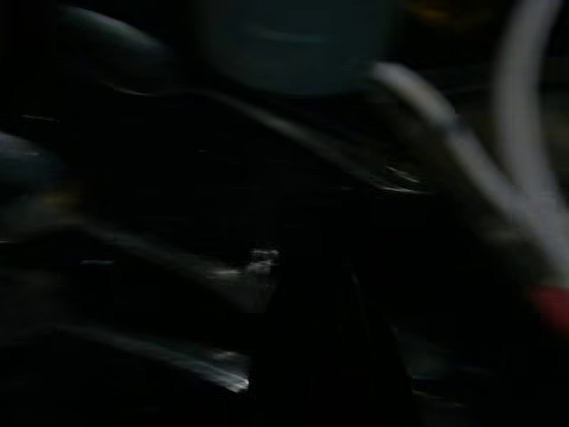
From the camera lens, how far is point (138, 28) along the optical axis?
0.527ft

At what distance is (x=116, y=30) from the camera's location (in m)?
0.160

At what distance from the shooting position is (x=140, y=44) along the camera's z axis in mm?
160

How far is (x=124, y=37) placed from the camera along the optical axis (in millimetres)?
160

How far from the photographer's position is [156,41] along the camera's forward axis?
0.161 meters

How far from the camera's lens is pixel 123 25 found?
0.525ft
